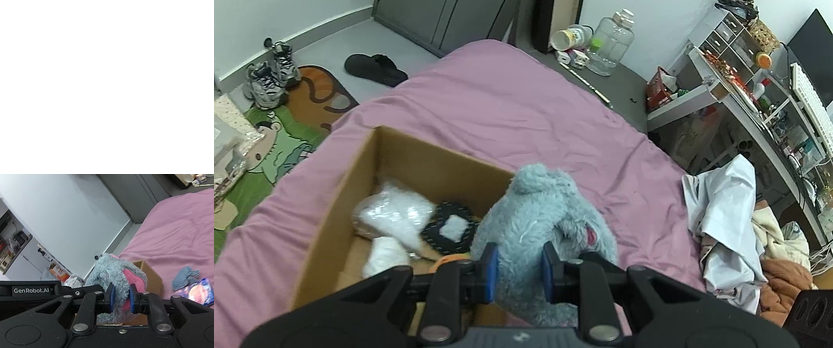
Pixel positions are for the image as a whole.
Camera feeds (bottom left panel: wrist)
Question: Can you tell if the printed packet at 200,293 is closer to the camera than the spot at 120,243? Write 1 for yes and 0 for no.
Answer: 1

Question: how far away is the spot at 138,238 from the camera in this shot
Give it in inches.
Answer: Approximately 20.0 inches.

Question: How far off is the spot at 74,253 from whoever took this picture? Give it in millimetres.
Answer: The spot at 74,253 sits about 1418 millimetres away.

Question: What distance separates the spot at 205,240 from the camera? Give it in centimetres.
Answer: I'd say 29.5 centimetres.

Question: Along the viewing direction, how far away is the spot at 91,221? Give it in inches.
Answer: The camera is 57.1 inches from the spot at 91,221.

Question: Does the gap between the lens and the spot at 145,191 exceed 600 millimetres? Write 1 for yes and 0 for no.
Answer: 1

